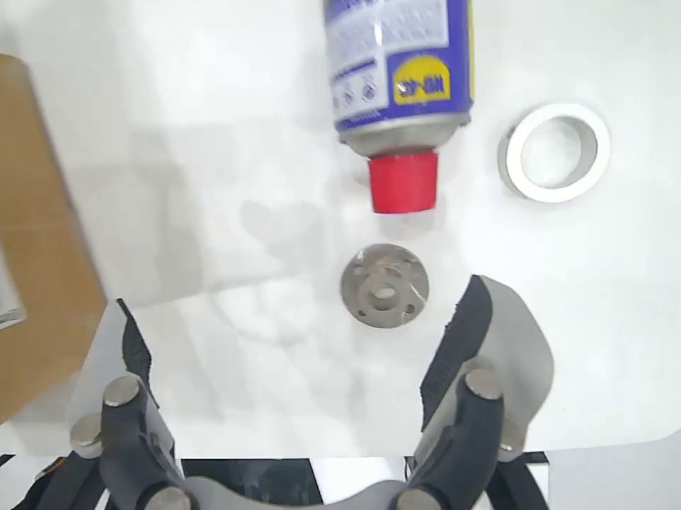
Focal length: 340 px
What's bigger in reality, the red cap @ (403, 182) or the metal hub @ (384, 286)? -> metal hub
Compared to the red cap @ (403, 182), is the metal hub down or up on screen? -> down
